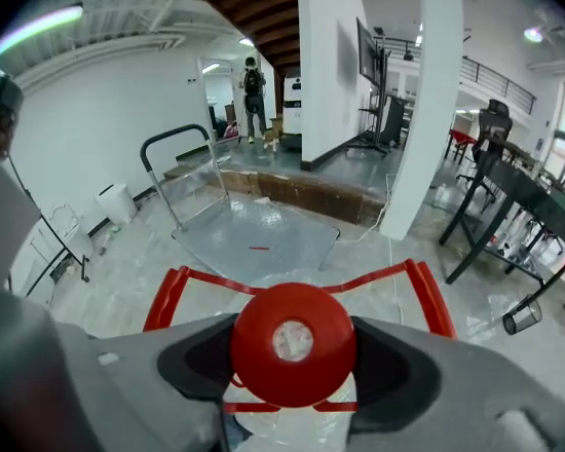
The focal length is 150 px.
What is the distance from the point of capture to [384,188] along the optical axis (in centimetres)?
115.3

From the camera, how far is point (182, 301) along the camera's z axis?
2.763ft

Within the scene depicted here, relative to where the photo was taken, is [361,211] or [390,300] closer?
[390,300]

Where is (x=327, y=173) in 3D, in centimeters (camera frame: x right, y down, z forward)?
(42.1, -51.4, 142.6)

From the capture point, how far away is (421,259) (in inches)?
35.51

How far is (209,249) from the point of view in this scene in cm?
92.7

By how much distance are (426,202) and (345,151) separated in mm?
1431

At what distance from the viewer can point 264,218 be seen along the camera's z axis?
111.1cm

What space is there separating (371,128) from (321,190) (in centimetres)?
272.2

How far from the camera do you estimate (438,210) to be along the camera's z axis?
90.8 cm

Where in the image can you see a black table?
(519, 199)

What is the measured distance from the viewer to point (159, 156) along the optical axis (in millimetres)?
2408

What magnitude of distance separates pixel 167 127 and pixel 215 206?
252.1cm

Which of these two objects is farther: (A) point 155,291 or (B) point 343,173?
(B) point 343,173

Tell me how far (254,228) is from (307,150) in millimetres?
907

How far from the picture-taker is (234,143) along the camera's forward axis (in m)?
3.161

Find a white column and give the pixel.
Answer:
(427, 108)

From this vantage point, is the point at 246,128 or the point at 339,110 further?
the point at 246,128

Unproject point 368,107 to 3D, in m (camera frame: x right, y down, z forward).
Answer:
(2.045, -3.010, 3.067)
